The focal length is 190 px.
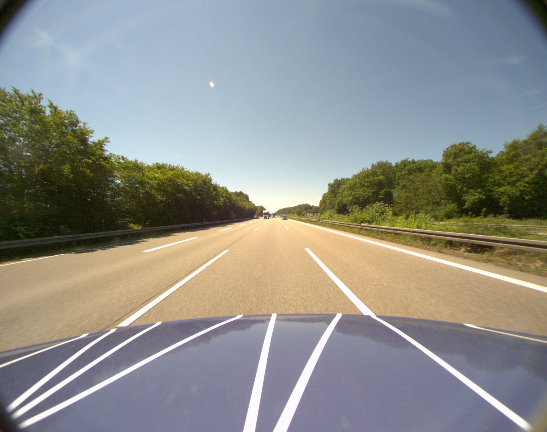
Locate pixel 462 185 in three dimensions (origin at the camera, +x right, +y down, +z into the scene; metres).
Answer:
(36.89, -6.46, 37.80)

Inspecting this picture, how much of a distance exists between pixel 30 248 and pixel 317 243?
537 inches

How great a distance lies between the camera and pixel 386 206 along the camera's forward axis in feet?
46.9

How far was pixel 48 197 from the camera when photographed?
36.6ft

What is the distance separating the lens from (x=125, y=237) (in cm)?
1732

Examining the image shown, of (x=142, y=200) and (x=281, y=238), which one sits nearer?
(x=281, y=238)

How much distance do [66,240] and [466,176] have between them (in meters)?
54.8

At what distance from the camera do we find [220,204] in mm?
41056

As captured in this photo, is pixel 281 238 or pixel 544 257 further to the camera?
pixel 281 238

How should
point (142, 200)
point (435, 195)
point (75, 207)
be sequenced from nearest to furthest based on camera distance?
point (75, 207) → point (142, 200) → point (435, 195)

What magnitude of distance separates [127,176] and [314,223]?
77.7ft

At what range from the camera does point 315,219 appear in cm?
3156

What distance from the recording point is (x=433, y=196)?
42286mm

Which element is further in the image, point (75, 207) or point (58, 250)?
point (75, 207)

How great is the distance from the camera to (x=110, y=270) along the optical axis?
20.9 ft

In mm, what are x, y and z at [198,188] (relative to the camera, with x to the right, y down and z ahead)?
(-13251, -5225, 33350)

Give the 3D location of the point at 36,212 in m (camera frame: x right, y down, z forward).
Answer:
(-12.60, -0.29, 10.17)

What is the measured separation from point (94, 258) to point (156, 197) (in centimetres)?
1044

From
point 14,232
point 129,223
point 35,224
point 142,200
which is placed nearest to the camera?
point 14,232

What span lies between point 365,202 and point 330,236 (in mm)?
56322

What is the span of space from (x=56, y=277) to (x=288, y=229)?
17.4 m

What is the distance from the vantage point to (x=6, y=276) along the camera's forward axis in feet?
19.8

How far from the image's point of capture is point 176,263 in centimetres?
709
